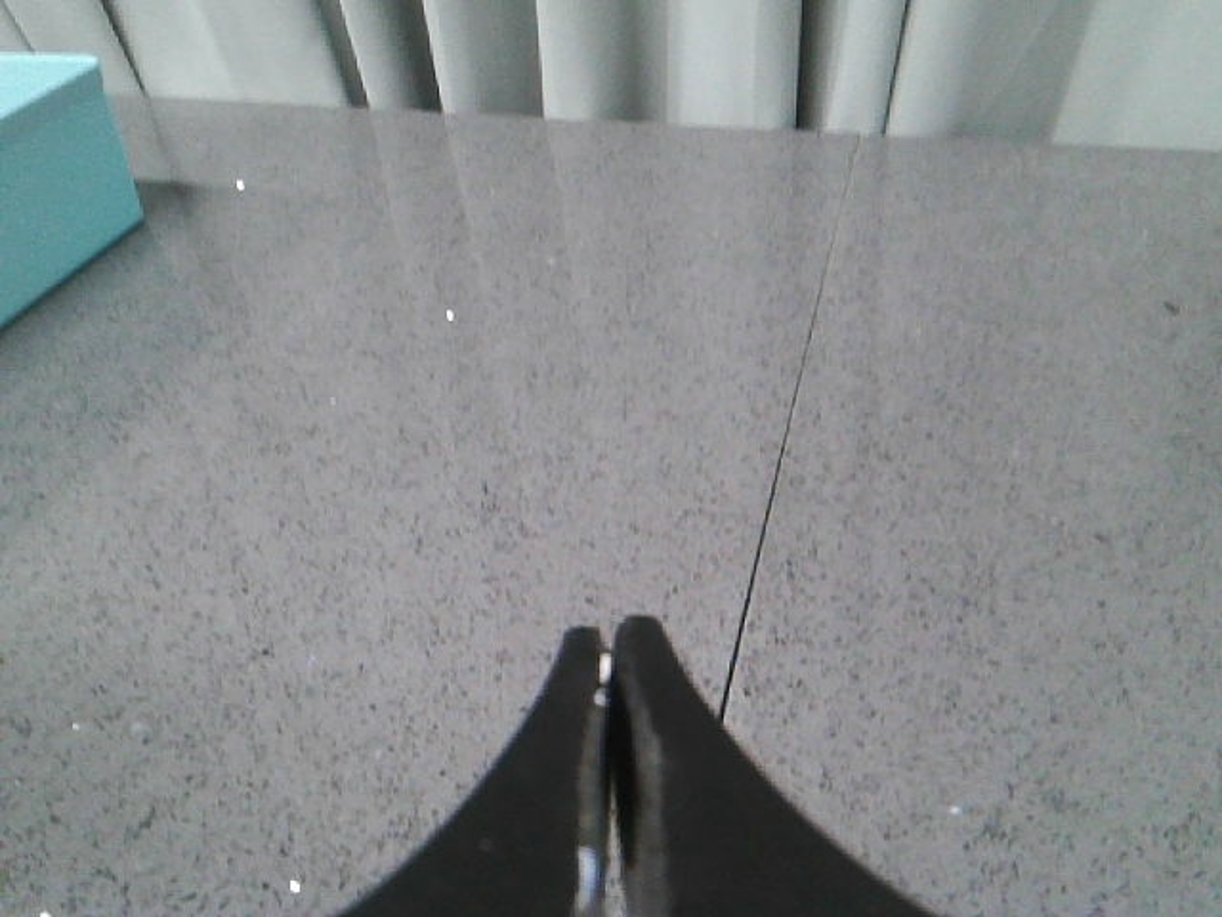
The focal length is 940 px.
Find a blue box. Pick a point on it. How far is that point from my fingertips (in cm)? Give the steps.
Where the fingertips would meet: pixel (629, 694), depth ≈ 11.7 cm
Blue box: pixel (69, 201), depth ≈ 55.3 cm
Forward = object depth − fingertip depth = 55.3 − 11.7 = 43.6 cm
Right of the fingertips ≈ -31.5 cm
Down from the fingertips ≈ -16.9 cm
Distance = √(forward² + right² + down²) = √(43.6² + (-31.5)² + (-16.9)²) = 56.4 cm
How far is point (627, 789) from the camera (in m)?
0.090
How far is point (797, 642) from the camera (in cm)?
33.1
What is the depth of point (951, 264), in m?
0.509
